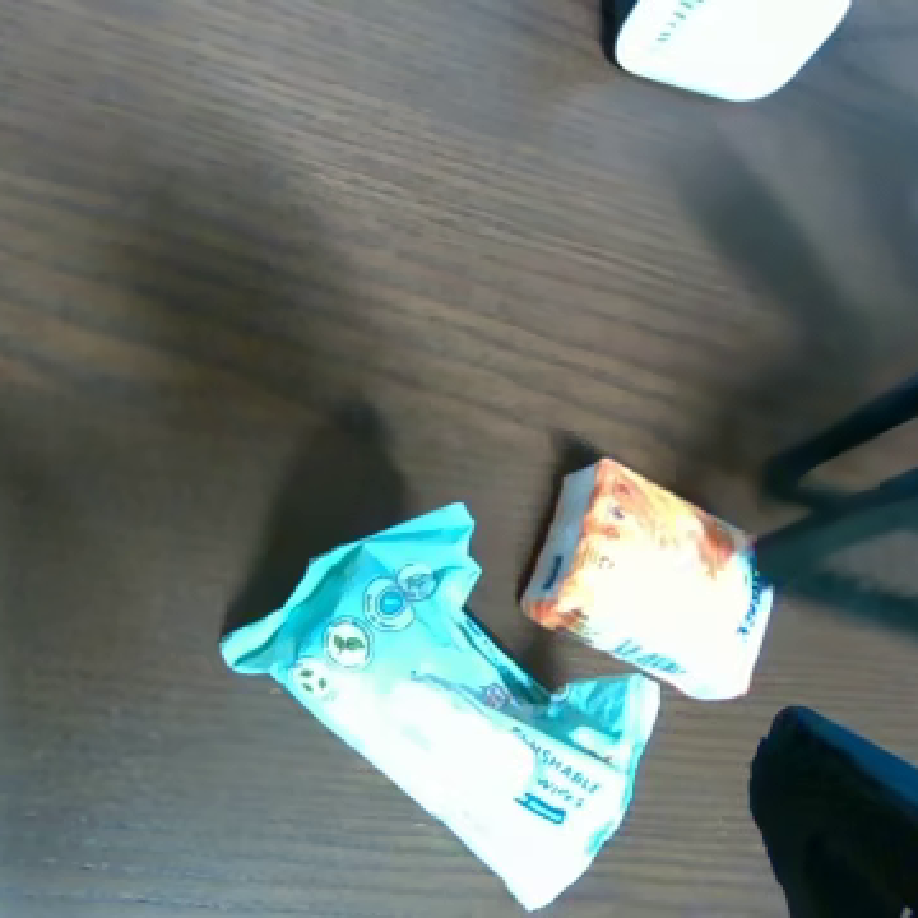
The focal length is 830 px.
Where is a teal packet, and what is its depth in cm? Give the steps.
Pixel: (511, 756)
Endpoints: (315, 560), (623, 811)
Span in the image = sqrt((623 - 315)^2 + (811 - 560)^2) = 397 px
Actual span: about 10.6 cm
Distance from the camera = focal length * actual span / span in the image = 830 * 10.6 / 397 = 22.2 cm
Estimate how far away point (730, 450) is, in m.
0.318
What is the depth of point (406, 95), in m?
0.316
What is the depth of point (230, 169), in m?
0.284
